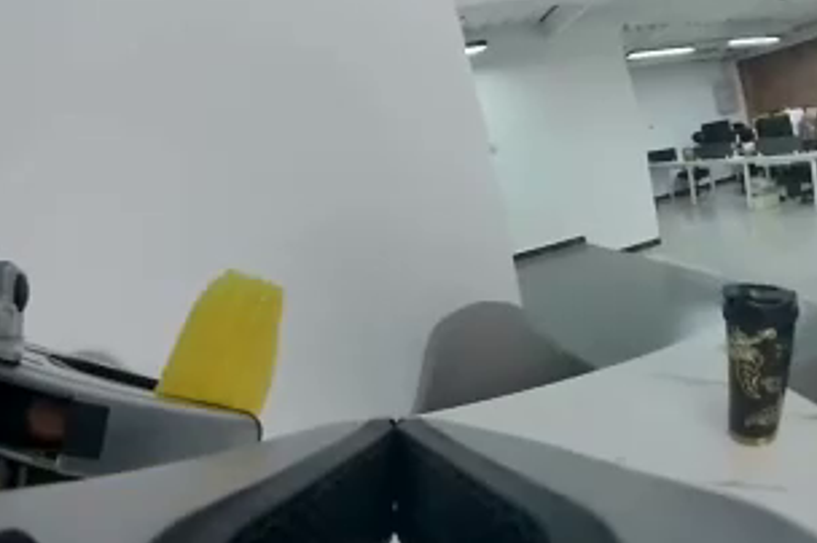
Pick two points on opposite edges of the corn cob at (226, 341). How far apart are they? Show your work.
Physical size ≈ 4.7 cm
Edge pixels: (181, 328), (277, 356)
Apparent size = √((277 − 181)² + (356 − 328)²) = 100 px
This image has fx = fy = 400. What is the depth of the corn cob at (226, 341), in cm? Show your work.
Distance = focal length × physical size / apparent size = 400 × 4.7 / 100 = 18.8 cm
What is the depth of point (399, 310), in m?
1.483
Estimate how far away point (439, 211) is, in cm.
146.5
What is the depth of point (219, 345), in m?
0.174
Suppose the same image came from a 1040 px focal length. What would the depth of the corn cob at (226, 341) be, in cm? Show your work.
Distance = focal length × physical size / apparent size = 1040 × 4.7 / 100 = 48.9 cm
